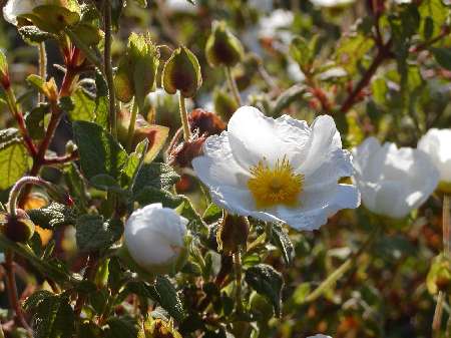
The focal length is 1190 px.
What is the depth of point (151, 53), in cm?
28.3
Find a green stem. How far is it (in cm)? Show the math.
Position in the image: (343, 267)
Edge pixels: (308, 302), (379, 227)
Apparent size = sqrt((379 - 308)^2 + (302 - 227)^2) = 103 px
Real size: about 3.1 cm
Distance = focal length * real size / apparent size = 1190 * 3.1 / 103 = 35.8 cm
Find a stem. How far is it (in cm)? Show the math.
Position in the image: (14, 290)
Edge pixels: (5, 252), (30, 336)
Apparent size = sqrt((30 - 5)^2 + (336 - 252)^2) = 88 px
Real size: about 2.4 cm
Distance = focal length * real size / apparent size = 1190 * 2.4 / 88 = 32.5 cm
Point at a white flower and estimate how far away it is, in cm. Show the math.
Position in the image: (279, 169)
Edge pixels: (194, 158), (357, 191)
Apparent size = sqrt((357 - 194)^2 + (191 - 158)^2) = 166 px
Real size: about 4.2 cm
Distance = focal length * real size / apparent size = 1190 * 4.2 / 166 = 30.1 cm
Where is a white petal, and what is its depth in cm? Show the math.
Position in the image: (319, 207)
Edge pixels: (282, 220), (358, 192)
Apparent size = sqrt((358 - 282)^2 + (220 - 192)^2) = 81 px
Real size: about 2.0 cm
Distance = focal length * real size / apparent size = 1190 * 2.0 / 81 = 29.4 cm
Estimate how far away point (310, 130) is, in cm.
29.9
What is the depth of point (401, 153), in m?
0.353
